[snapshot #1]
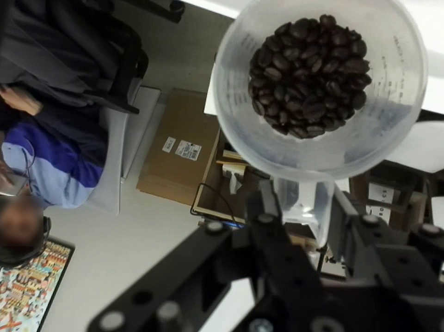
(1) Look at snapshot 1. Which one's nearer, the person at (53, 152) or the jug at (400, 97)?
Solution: the jug
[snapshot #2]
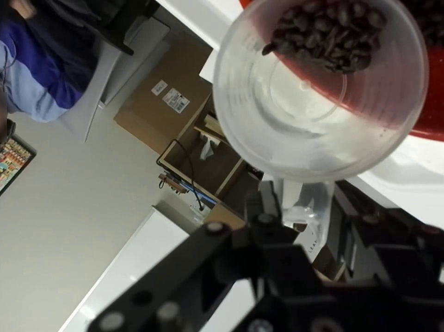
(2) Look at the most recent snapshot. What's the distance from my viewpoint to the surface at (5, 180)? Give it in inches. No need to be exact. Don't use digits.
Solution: ninety-four inches
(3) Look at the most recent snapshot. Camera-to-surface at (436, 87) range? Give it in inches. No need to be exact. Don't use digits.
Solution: seven inches
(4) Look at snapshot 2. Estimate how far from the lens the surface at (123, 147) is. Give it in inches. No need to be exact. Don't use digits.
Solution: ninety-three inches
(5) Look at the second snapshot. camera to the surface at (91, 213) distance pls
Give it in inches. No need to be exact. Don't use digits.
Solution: ninety-one inches
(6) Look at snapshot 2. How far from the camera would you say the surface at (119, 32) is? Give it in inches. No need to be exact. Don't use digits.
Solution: forty-five inches
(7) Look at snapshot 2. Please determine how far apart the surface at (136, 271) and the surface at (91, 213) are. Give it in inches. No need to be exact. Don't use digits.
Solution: nineteen inches
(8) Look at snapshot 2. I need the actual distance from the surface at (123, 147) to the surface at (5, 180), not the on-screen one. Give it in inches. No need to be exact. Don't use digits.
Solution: thirty-three inches
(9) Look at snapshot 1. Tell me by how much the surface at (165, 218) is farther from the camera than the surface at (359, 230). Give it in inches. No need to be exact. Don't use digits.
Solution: eighty-seven inches
